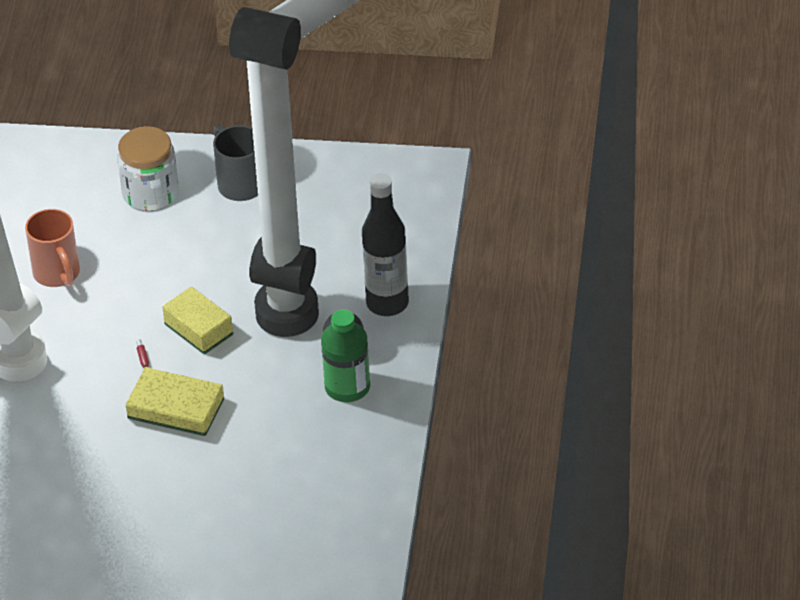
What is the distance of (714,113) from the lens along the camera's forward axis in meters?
6.222

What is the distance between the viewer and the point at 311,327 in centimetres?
467.5

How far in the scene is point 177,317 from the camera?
15.267 feet

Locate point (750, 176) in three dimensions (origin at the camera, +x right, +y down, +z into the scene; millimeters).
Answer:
(631, -222, 6103)

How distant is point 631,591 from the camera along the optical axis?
5445 millimetres

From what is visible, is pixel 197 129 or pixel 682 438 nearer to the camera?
pixel 682 438

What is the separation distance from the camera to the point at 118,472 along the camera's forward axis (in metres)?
4.509

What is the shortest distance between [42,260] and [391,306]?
492 mm

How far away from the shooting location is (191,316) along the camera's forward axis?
15.263 ft

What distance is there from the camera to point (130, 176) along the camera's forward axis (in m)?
4.807

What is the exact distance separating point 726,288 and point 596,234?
189.5 cm

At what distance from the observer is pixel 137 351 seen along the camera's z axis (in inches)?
183.06

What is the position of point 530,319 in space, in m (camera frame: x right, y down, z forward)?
(0.226, 0.034, 5.875)

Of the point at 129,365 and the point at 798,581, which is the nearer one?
the point at 129,365

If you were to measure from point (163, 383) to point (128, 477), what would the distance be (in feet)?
0.495

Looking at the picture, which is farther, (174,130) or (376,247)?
(174,130)

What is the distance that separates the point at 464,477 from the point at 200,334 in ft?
3.598
